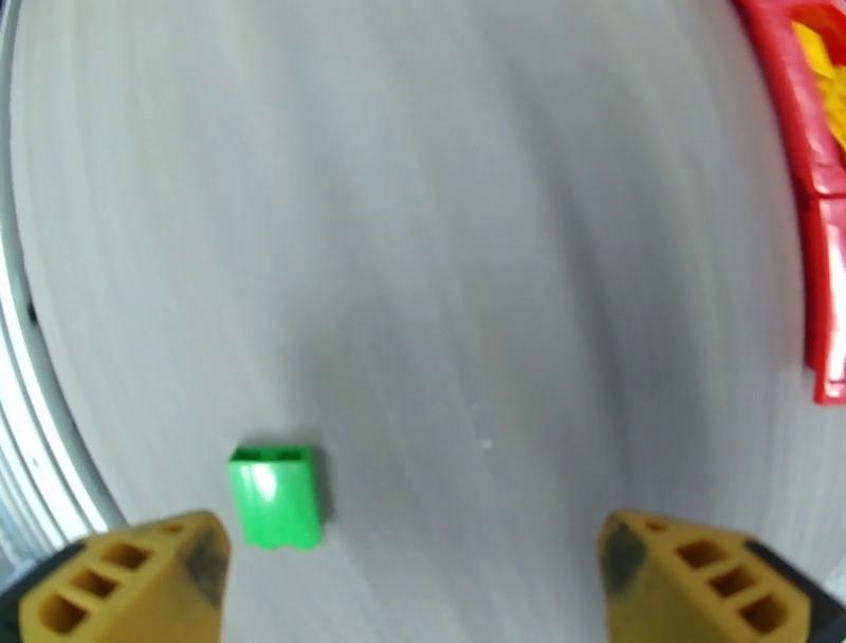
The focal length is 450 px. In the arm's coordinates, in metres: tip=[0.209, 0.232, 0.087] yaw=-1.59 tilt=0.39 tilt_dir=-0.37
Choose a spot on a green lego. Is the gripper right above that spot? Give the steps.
Green lego: pixel (271, 478)
Spot straight below the gripper: (397, 432)
Error right in the picture ≈ -0.048 m
Error up in the picture ≈ -0.012 m
Picture right, in the arm's axes = (cos(yaw), sin(yaw)) = (cos(-1.59), sin(-1.59)) = (-0.019, -1.000)
Picture up, in the arm's axes = (-sin(yaw), cos(yaw)) = (1.000, -0.019)
Move = error right × picture right + error up × picture up = -0.048 × (-0.019, -1.000) + (-0.012) × (1.000, -0.019) = (-0.011, 0.048) m
New position = tip + move = (0.209, 0.232) + (-0.011, 0.048) = (0.198, 0.280) m
Length of the move = √((-0.011)² + 0.048²) = 0.049 m
Lined up (within 0.02 m)? 0.049 ≥ 0.02, so no
